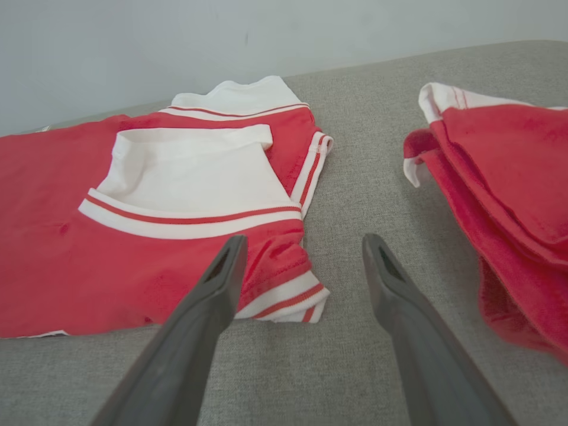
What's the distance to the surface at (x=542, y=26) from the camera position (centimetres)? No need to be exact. Approx. 38 centimetres.
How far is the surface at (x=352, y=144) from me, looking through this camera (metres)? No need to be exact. Approx. 0.22 metres.
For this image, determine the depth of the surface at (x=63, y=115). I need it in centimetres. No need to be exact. Approx. 55 centimetres.
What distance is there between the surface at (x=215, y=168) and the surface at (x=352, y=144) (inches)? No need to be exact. Approx. 4 inches.
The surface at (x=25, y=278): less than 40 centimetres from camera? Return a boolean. True
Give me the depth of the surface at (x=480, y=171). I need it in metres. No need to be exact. Approx. 0.11 metres.
